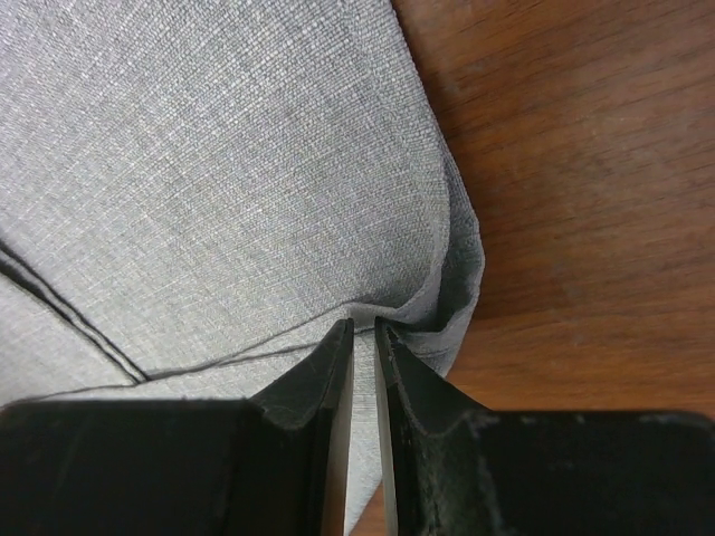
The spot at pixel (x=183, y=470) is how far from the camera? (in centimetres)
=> About 3.7 centimetres
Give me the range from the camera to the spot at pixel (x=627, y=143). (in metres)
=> About 0.099 metres
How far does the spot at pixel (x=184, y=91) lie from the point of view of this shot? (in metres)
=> About 0.117 metres
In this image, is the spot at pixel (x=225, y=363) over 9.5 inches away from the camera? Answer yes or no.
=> No
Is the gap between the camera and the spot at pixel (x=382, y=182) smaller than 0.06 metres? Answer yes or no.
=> No
